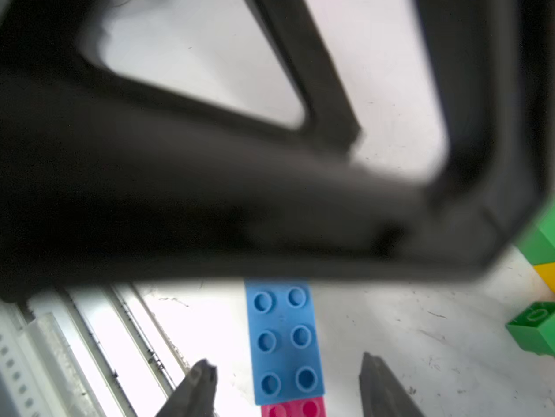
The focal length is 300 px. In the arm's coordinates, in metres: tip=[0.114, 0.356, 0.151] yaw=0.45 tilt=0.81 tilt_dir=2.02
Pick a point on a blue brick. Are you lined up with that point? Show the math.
Blue brick: pixel (280, 308)
Where the gripper would land if lowered vertically: (289, 357)
Error right in the picture ≈ -0.004 m
Error up in the picture ≈ 0.019 m
Picture right, in the arm's axes = (cos(yaw), sin(yaw)) = (cos(0.45), sin(0.45)) = (0.900, 0.435)
Picture up, in the arm's axes = (-sin(yaw), cos(yaw)) = (-0.435, 0.900)
Move = error right · picture right + error up · picture up = -0.004 · (0.900, 0.435) + 0.019 · (-0.435, 0.900) = (-0.012, 0.015) m
New position = tip + move = (0.114, 0.356) + (-0.012, 0.015) = (0.102, 0.371) m
Distance to move = √((-0.012)² + 0.015²) = 0.019 m
Lined up (within 0.02 m)? 0.019 < 0.02, so yes
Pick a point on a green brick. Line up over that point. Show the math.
Green brick: pixel (551, 326)
Where the gripper would land if lowered vertically: (289, 357)
Error right in the picture ≈ 0.174 m
Error up in the picture ≈ 0.011 m
Picture right, in the arm's axes = (cos(yaw), sin(yaw)) = (cos(0.45), sin(0.45)) = (0.900, 0.435)
Picture up, in the arm's axes = (-sin(yaw), cos(yaw)) = (-0.435, 0.900)
Move = error right · picture right + error up · picture up = 0.174 · (0.900, 0.435) + 0.011 · (-0.435, 0.900) = (0.152, 0.086) m
New position = tip + move = (0.114, 0.356) + (0.152, 0.086) = (0.266, 0.442) m
Distance to move = √(0.152² + 0.086²) = 0.175 m
Lined up before moving (within 0.02 m)? 0.175 ≥ 0.02, so no
